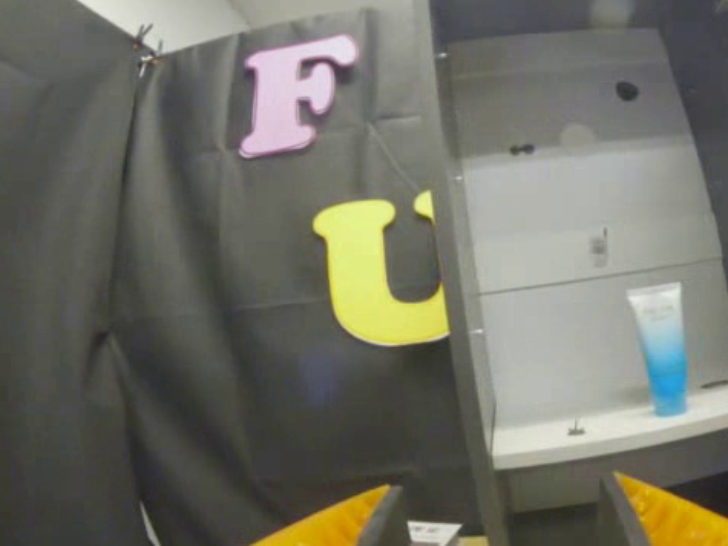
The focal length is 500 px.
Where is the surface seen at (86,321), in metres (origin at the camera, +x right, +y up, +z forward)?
(-0.624, -0.124, 0.957)

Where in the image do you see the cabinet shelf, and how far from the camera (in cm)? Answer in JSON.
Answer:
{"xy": [670, 414], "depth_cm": 37.2}

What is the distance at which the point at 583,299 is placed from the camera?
63.7 centimetres

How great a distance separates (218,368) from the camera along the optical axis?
1008mm

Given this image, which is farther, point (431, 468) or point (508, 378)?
point (431, 468)

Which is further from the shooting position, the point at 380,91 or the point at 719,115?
the point at 380,91

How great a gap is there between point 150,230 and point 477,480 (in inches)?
38.03

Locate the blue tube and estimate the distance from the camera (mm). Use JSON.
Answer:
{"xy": [661, 345], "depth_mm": 381}

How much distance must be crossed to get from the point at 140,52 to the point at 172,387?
3.388ft

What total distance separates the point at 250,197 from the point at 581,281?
2.392 ft

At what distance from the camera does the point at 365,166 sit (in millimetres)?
1010

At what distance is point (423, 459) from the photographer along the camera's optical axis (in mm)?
895

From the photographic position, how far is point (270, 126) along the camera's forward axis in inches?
42.74

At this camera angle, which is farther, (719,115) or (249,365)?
(249,365)

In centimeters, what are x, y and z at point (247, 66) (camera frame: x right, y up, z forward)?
(-33.0, 58.0, 113.8)

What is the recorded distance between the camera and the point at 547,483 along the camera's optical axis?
1.935ft

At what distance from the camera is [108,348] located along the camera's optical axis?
100.2cm

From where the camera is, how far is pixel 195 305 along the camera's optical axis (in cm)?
103.0

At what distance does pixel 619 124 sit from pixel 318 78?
0.719m
